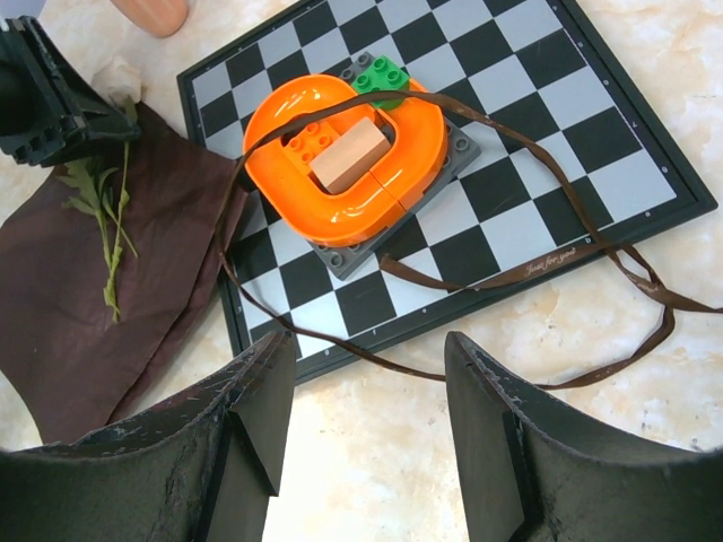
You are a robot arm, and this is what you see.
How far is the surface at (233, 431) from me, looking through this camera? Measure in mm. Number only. 87
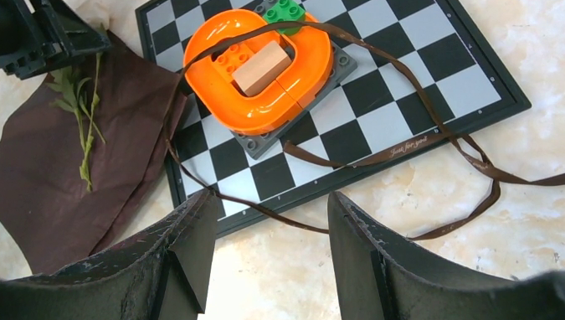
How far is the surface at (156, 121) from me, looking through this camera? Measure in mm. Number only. 378
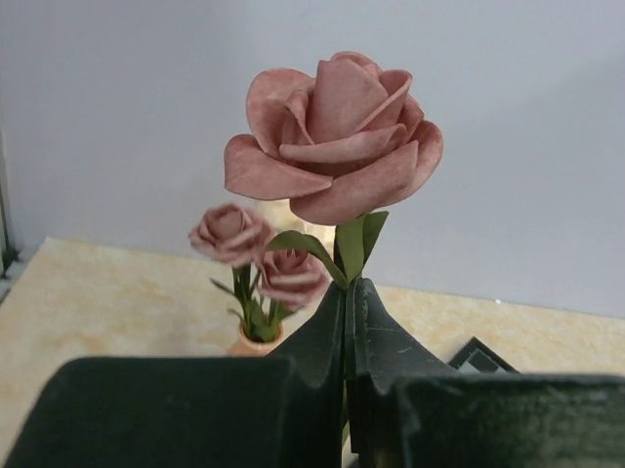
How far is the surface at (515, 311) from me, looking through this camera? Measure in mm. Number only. 681
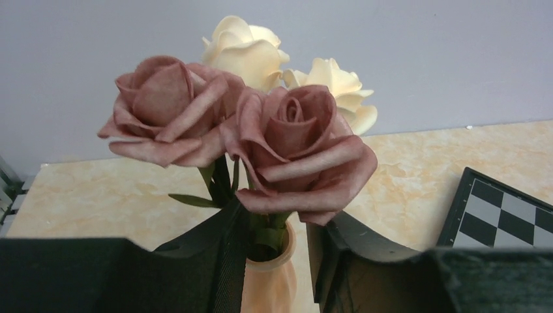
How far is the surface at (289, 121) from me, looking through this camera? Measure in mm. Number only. 88
